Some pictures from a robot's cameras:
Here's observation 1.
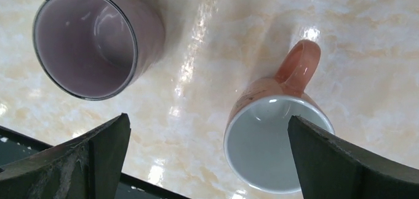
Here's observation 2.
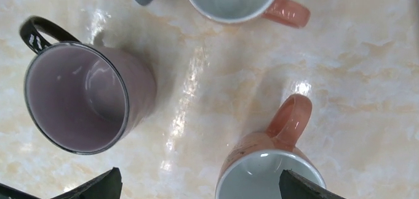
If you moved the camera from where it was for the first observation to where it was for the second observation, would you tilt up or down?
Up.
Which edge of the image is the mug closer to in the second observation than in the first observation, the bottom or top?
Bottom.
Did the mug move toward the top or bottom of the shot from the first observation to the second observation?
Bottom.
